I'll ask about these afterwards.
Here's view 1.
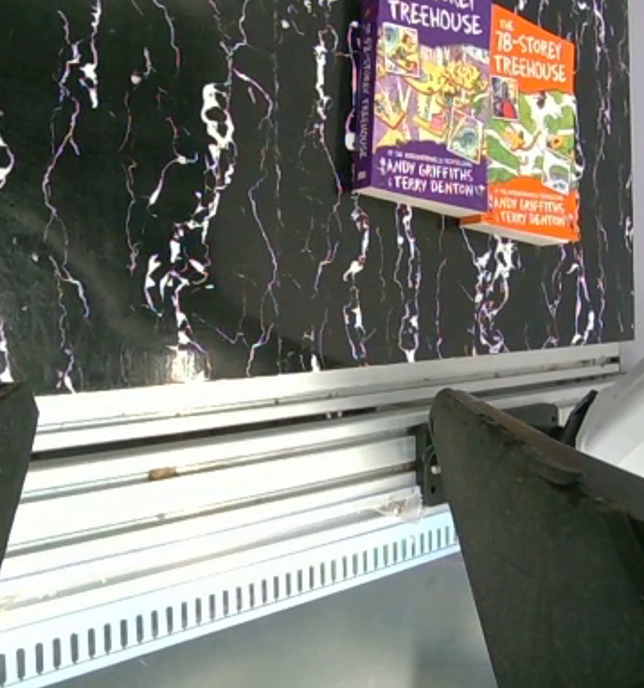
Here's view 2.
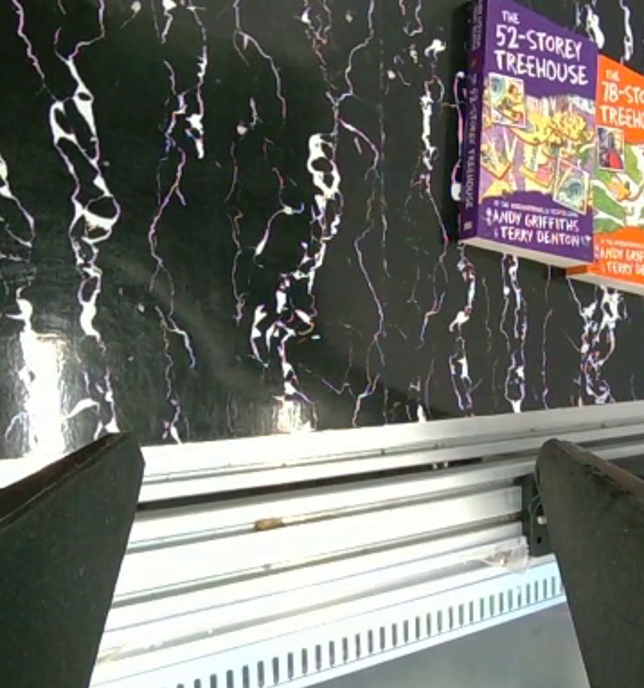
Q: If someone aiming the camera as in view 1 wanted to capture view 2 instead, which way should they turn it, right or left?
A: left
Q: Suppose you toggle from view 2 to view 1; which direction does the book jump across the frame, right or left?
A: left
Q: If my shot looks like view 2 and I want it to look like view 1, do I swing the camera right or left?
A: right
